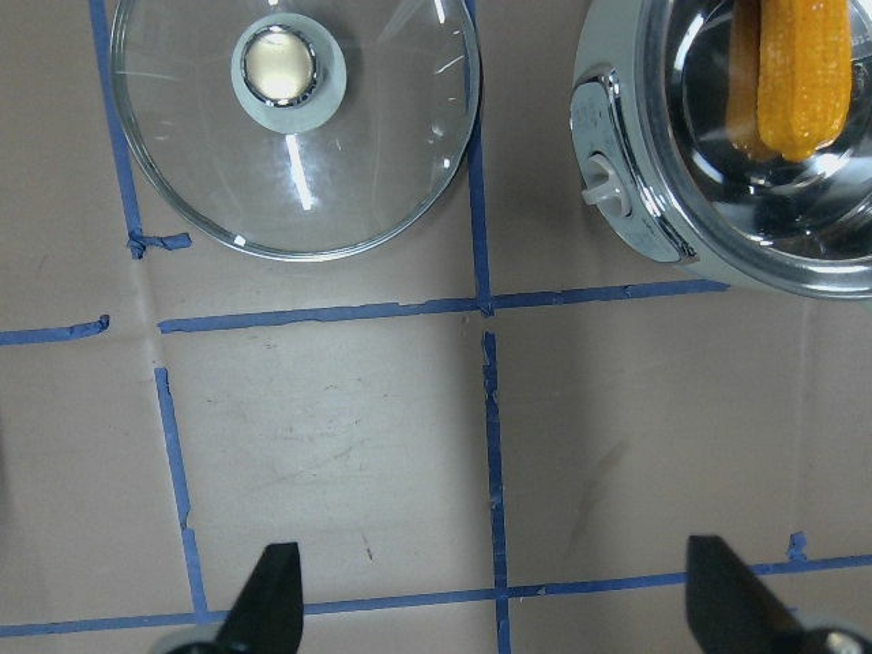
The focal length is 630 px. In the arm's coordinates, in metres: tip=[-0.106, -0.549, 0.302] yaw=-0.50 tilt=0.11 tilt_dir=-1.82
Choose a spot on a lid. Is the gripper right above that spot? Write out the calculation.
Lid: at (367, 177)
Where the gripper would land: (445, 320)
Error right in the image ≈ -0.053 m
Error up in the image ≈ 0.102 m
Image right, in the arm's axes = (cos(yaw), sin(yaw)) = (cos(-0.50), sin(-0.50)) = (0.878, -0.479)
Image up, in the arm's axes = (-sin(yaw), cos(yaw)) = (0.479, 0.878)
Move = error right × image right + error up × image up = -0.053 × (0.878, -0.479) + 0.102 × (0.479, 0.878) = (0.002, 0.115) m
Target = tip + move = (-0.106, -0.549) + (0.002, 0.115) = (-0.104, -0.434) m
Length of the move = √(0.002² + 0.115²) = 0.115 m
Lined up (within 0.02 m)? 0.115 ≥ 0.02, so no
